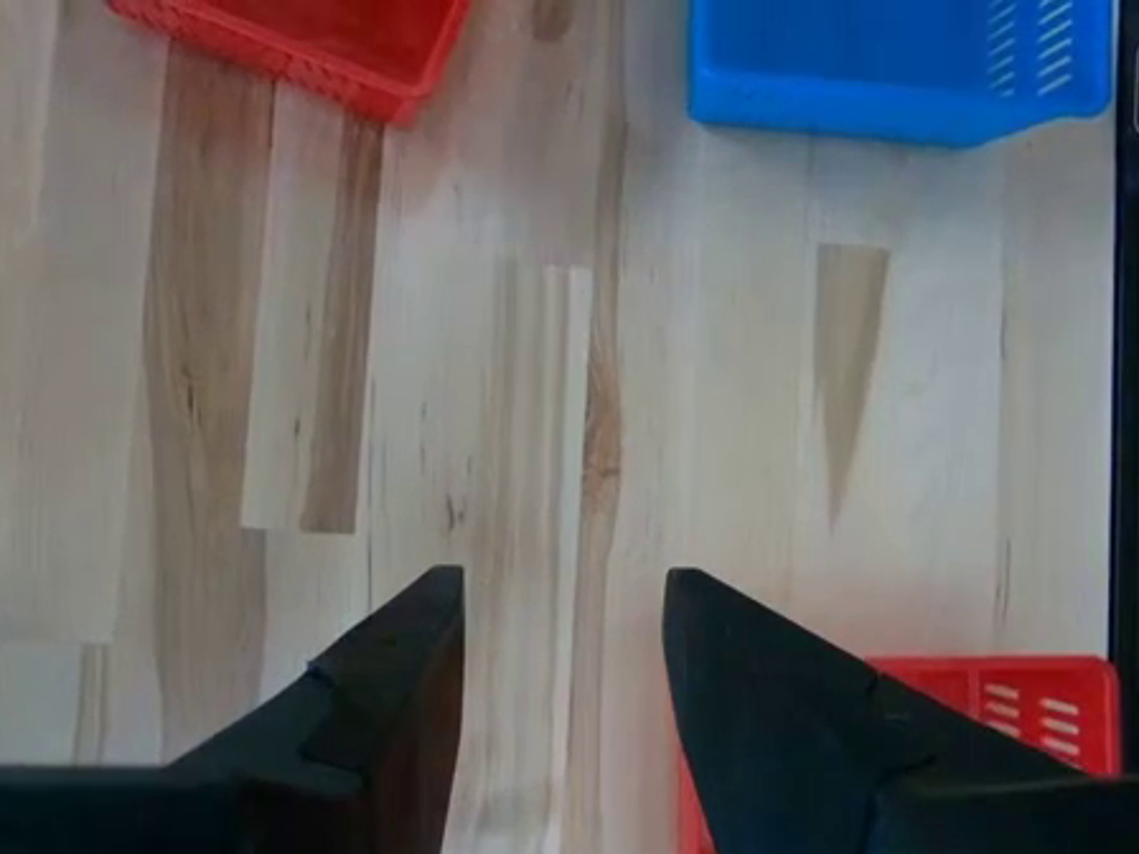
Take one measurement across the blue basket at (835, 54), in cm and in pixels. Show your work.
Physical size ≈ 15.5 cm
Edge pixels: (690, 73), (1112, 73)
Size in pixels = 1112 - 690 = 422 px
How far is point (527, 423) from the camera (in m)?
0.34
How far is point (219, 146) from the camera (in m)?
0.33
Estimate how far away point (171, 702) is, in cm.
31.6
